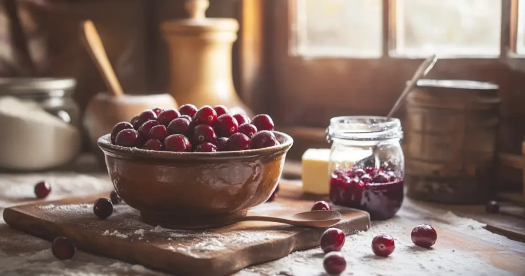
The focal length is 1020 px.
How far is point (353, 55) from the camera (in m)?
1.238
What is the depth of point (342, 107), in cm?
125.2
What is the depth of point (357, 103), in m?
1.230
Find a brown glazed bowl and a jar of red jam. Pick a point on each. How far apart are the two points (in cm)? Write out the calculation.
Brown glazed bowl: pixel (194, 182), depth ≈ 85.4 cm
Jar of red jam: pixel (365, 165), depth ≈ 99.4 cm
Difference in the image plane ≈ 15.7 cm
Depth difference = 99.4 − 85.4 = 14.0 cm
Distance = √(difference in the image plane² + depth difference²) = √(15.7² + 14.0²) = 21.0 cm
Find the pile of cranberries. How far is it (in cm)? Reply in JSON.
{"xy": [196, 131], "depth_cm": 87.8}
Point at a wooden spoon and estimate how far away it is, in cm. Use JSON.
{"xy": [299, 218], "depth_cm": 89.6}
